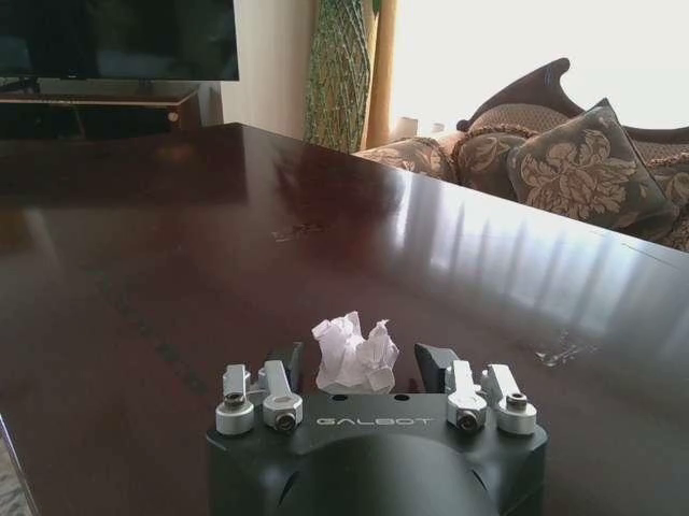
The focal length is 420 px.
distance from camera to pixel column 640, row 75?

1.725 m.

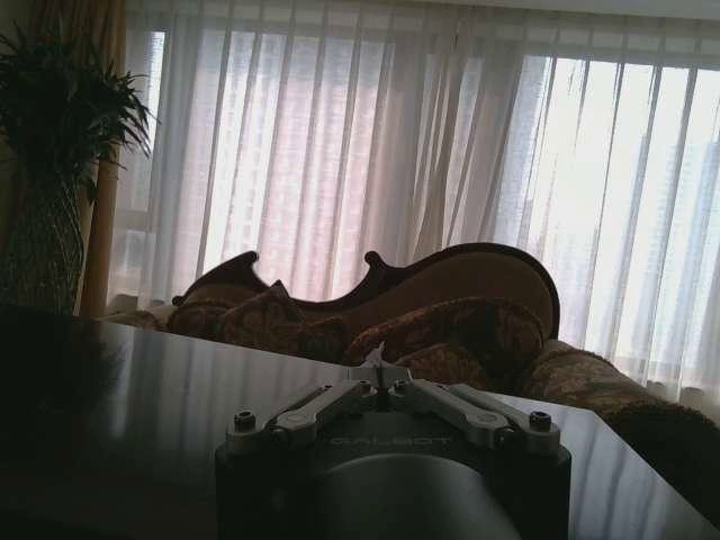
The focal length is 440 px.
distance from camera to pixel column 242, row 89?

2.542 m.

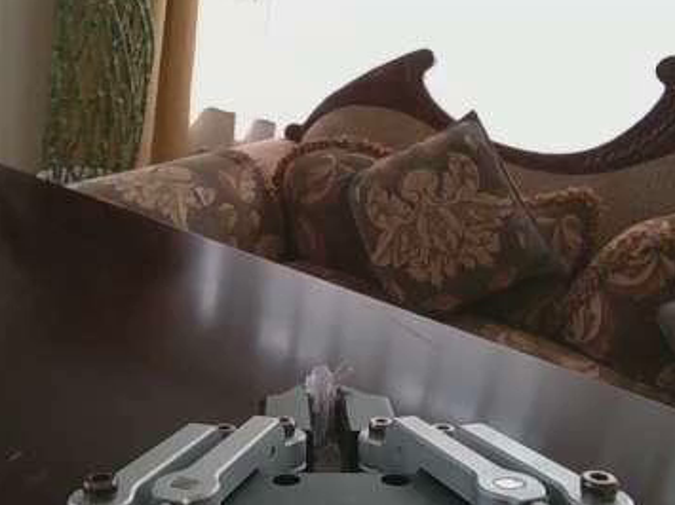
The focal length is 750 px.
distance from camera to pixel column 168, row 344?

0.494 m.

